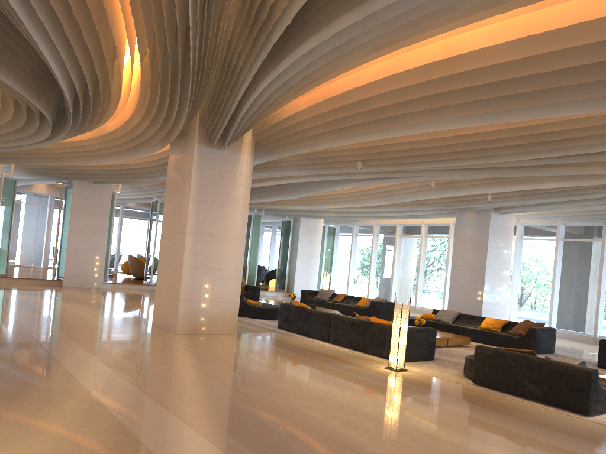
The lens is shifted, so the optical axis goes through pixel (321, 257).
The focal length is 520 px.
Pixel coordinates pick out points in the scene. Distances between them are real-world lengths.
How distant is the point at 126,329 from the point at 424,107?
6.53 meters

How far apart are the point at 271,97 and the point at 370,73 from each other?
4.55 feet

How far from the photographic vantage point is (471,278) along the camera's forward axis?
15611mm

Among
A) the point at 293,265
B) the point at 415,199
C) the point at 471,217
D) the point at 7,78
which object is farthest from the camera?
the point at 293,265

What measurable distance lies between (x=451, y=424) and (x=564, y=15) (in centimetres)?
411

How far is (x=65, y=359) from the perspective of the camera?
6.75m

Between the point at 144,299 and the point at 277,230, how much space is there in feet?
46.5

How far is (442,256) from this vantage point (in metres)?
19.9

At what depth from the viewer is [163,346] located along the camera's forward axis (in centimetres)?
827

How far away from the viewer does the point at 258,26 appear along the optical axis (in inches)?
193

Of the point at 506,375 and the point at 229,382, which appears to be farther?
the point at 506,375

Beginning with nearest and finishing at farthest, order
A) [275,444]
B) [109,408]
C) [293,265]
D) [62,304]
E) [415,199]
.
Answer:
[275,444], [109,408], [62,304], [415,199], [293,265]

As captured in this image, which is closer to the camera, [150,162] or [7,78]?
[7,78]

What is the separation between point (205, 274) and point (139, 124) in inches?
130

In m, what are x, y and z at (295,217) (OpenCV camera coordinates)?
(-1.16, -1.75, 23.22)

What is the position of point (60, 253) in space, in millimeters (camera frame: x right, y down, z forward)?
(-8923, -115, 17934)

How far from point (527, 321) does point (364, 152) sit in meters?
5.79

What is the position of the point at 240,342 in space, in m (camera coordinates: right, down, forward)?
(-1.44, 1.53, 9.38)

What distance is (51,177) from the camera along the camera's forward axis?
687 inches

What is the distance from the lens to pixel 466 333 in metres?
12.8

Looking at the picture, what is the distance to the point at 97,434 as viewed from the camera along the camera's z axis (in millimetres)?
4186

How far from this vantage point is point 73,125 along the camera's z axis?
10.2m
